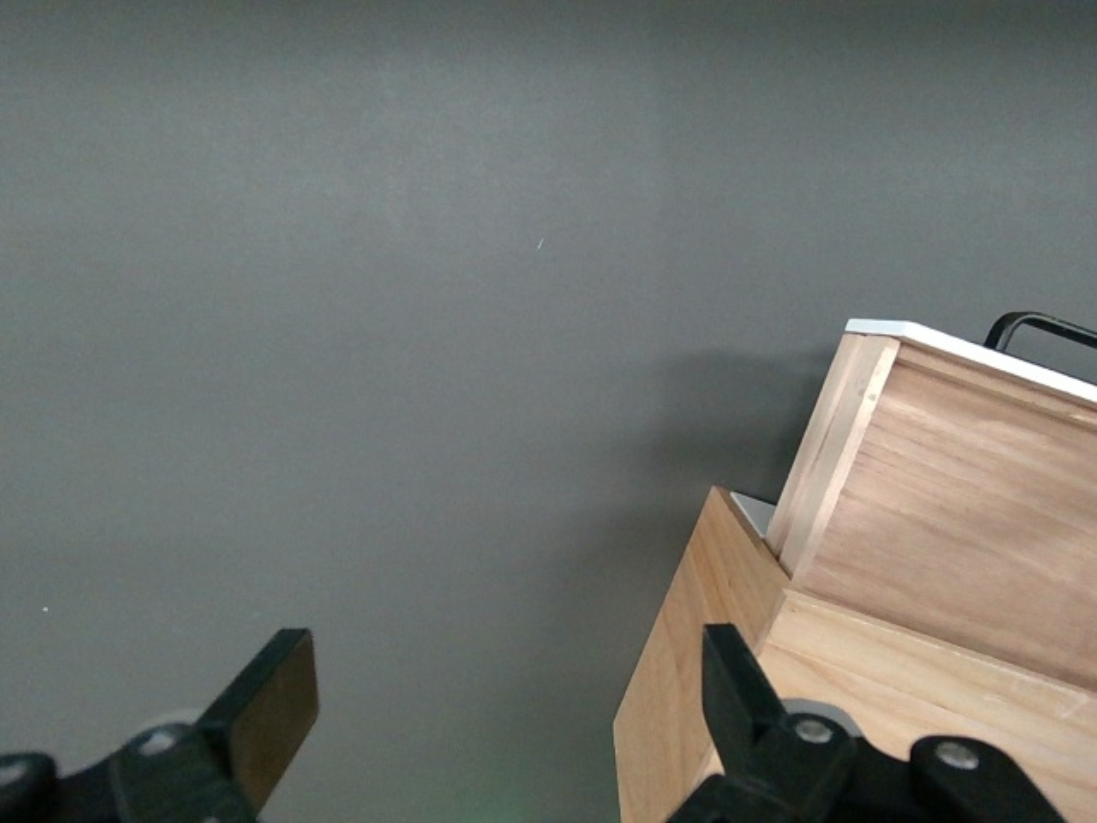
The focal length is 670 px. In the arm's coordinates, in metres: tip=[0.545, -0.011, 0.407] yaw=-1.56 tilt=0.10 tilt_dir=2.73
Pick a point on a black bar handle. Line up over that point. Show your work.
Black bar handle: pixel (1007, 324)
Spot straight below the gripper: (562, 402)
Error right in the picture ≈ 0.277 m
Error up in the picture ≈ 0.068 m
Picture right, in the arm's axes = (cos(yaw), sin(yaw)) = (cos(-1.56), sin(-1.56)) = (0.011, -1.000)
Picture up, in the arm's axes = (-sin(yaw), cos(yaw)) = (1.000, 0.011)
Move = error right · picture right + error up · picture up = 0.277 · (0.011, -1.000) + 0.068 · (1.000, 0.011) = (0.071, -0.276) m
Target = tip + move = (0.545, -0.011) + (0.071, -0.276) = (0.616, -0.287) m
Distance to move = √(0.071² + (-0.276)²) = 0.285 m
Already lined up (within 0.02 m)? 0.285 ≥ 0.02, so no
